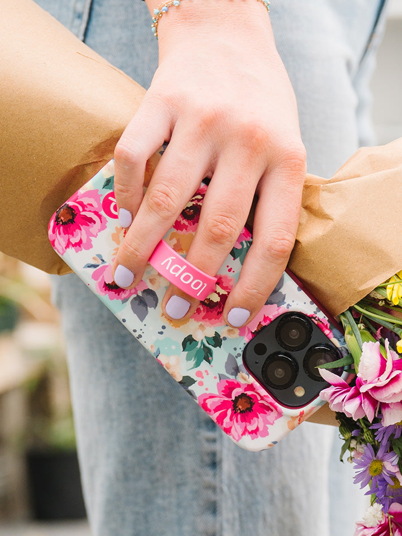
Please give distance of the floral phone case near (191, 337) from the green leaf near (338, 362). [centimetres] Use a full sentence.
Measured in 3D, the distance from the floral phone case near (191, 337) to the green leaf near (338, 362) is 7.7 centimeters.
Measure the camera lens near (280, 371) to the spot at (358, 398), straight line. [centimetres] Use a full sentence.
The 3D distance between the camera lens near (280, 371) and the spot at (358, 398) comes to 5.3 centimeters.
Tell me the distance from the viewpoint to the purple daisy near (374, 467). [centimetres] Use a full sentence.
From the look of it, the purple daisy near (374, 467) is 35.6 centimeters from the camera.
Now find how far the pink loop strap near (181, 272) is from the purple daisy near (374, 467). [centimetres] Use a full sentence.
From the purple daisy near (374, 467) to the pink loop strap near (181, 272) it is 12.5 centimeters.
What is the distance between the camera and the pink loop strap near (181, 272) (centimetres)? Use a full sentence.
The pink loop strap near (181, 272) is at a depth of 36.3 centimeters.
Find the distance between the spot at (300, 240) and the spot at (315, 327). [centimetres] Use a full sentence.
The spot at (315, 327) lies at a distance from the spot at (300, 240) of about 4.5 centimeters.
